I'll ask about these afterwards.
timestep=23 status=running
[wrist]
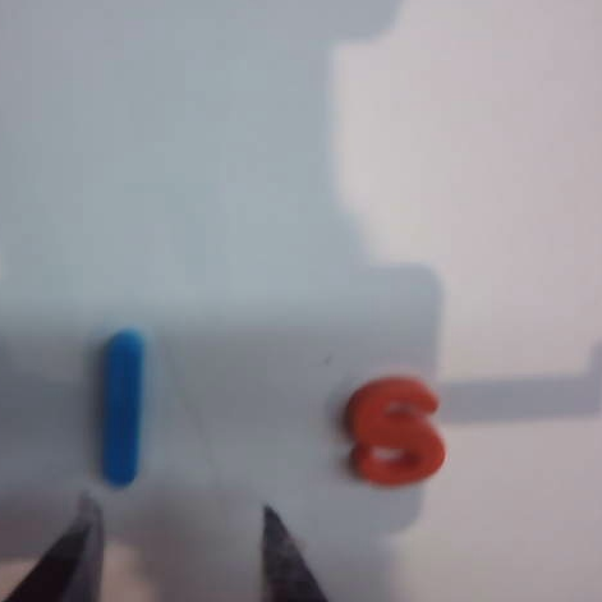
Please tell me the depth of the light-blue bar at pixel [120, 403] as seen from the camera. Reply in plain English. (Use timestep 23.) The distance between the lens and the light-blue bar at pixel [120, 403] is 4.7 in.
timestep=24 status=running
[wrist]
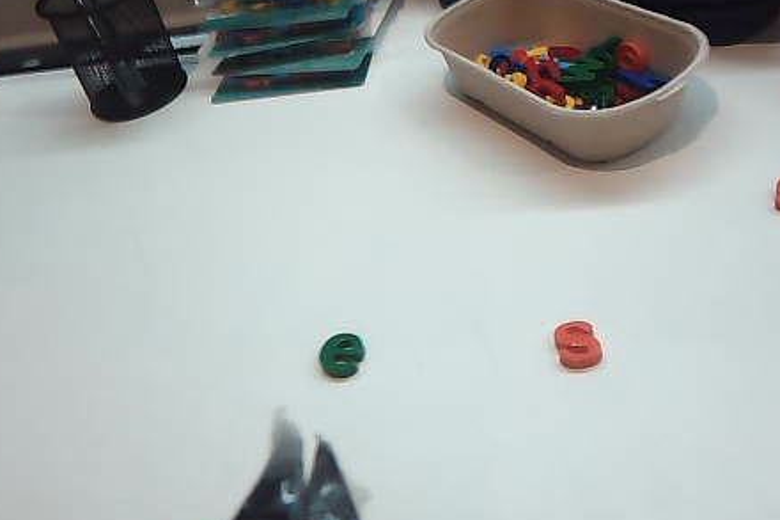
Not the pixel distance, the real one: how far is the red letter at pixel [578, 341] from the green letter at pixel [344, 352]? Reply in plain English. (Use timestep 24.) The straight-line distance between the red letter at pixel [578, 341] and the green letter at pixel [344, 352] is 4.5 in.
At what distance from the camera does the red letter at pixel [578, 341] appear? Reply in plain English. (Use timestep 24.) The camera sees the red letter at pixel [578, 341] at a depth of 14.8 in.
